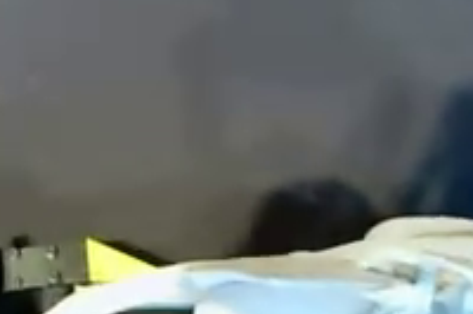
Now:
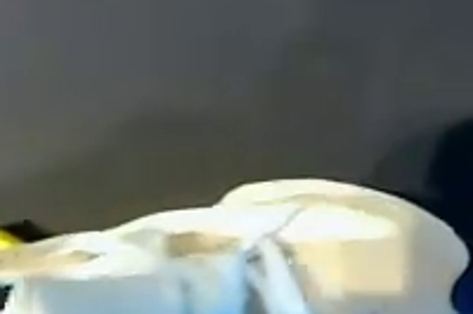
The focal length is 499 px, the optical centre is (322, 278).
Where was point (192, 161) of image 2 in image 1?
[335, 194]
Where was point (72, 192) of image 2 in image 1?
[188, 213]
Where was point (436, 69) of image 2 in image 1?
out of view
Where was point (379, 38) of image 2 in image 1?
out of view
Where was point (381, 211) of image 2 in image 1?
out of view
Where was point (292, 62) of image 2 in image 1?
[424, 120]
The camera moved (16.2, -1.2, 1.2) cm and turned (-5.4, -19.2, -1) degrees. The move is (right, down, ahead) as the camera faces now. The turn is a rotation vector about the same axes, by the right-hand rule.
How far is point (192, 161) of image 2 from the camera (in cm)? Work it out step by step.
Same point in image 1: (335, 194)
Lens distortion: too large to triangulate
Depth ≈ 23.9 cm
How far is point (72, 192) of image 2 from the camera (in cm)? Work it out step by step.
Same point in image 1: (188, 213)
Lens distortion: too large to triangulate
Depth ≈ 25.8 cm
